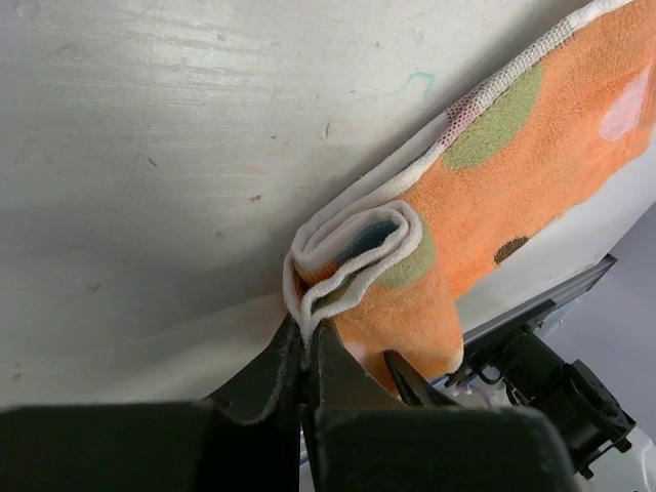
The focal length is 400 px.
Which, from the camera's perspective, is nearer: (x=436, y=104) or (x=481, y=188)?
(x=436, y=104)

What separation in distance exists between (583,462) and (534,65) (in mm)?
416

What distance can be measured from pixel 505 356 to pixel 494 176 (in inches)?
14.38

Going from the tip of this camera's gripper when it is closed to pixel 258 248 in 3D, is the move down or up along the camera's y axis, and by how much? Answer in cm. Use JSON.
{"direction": "up", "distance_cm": 2.5}

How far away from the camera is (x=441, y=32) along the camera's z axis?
0.118 m

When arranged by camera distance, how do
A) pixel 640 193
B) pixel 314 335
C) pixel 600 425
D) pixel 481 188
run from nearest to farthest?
1. pixel 314 335
2. pixel 481 188
3. pixel 600 425
4. pixel 640 193

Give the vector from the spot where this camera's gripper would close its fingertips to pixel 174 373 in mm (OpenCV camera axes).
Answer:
(-54, 24, 7)

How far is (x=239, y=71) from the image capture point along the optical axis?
92 mm

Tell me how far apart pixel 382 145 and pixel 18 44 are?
9.9 centimetres

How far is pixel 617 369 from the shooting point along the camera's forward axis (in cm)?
67.4

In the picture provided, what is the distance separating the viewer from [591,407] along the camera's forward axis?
0.394 meters

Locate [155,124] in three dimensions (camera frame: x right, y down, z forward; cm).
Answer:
(-4.0, -2.8, 8.9)

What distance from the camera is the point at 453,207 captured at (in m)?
0.165

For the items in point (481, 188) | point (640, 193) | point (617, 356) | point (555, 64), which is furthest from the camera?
point (617, 356)

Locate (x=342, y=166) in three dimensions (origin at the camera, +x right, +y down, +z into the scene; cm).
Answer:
(0.3, -2.7, 13.3)

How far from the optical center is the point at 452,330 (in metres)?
0.187

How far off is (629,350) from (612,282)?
116 mm

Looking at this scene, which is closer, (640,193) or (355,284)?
(355,284)

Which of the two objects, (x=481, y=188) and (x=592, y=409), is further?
(x=592, y=409)

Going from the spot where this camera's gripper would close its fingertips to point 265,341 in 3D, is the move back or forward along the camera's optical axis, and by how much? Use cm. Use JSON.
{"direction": "forward", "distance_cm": 3.1}

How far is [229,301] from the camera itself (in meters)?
0.145

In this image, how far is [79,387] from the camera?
13.0 centimetres

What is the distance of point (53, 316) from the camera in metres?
0.106

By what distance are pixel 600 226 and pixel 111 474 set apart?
1.656 feet

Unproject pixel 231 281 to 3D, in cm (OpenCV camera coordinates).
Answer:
(-3.6, 1.1, 13.9)

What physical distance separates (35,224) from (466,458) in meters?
0.098

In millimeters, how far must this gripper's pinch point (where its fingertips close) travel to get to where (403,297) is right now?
35
